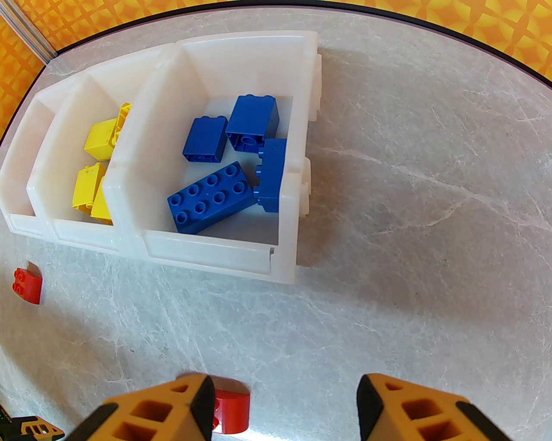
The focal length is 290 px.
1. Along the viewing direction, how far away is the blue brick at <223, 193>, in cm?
approx. 20.5 cm
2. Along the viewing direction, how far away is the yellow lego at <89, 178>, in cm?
approx. 22.1 cm
